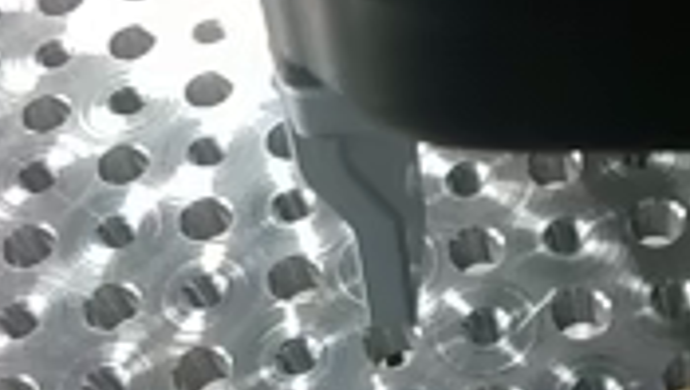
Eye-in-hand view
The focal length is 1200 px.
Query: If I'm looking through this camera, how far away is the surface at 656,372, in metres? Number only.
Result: 0.166
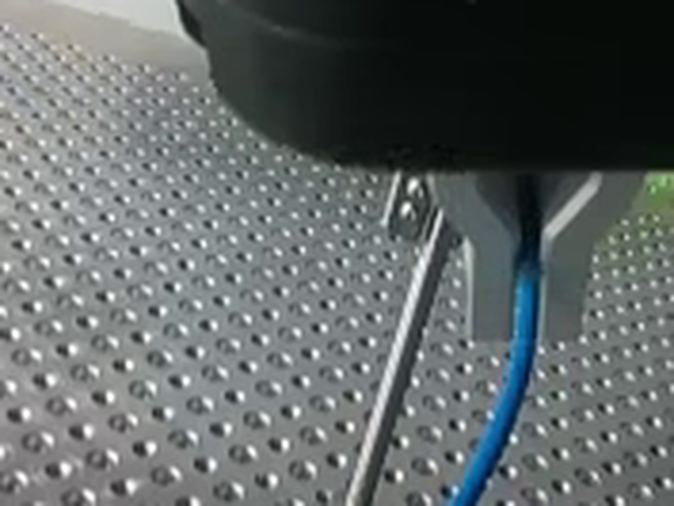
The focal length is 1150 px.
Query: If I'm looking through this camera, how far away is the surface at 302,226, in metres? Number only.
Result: 0.535
